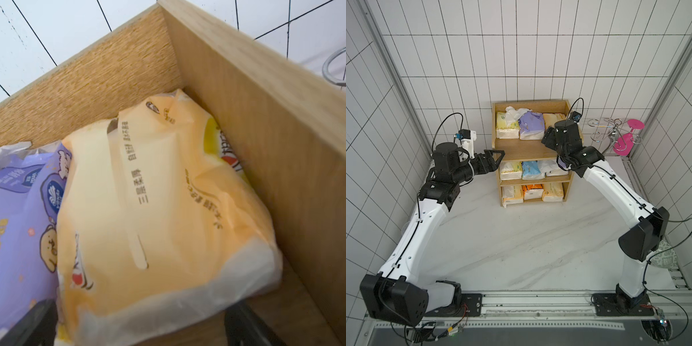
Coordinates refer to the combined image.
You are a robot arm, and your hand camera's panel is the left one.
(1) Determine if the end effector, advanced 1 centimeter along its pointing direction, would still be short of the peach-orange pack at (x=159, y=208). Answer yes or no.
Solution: Yes
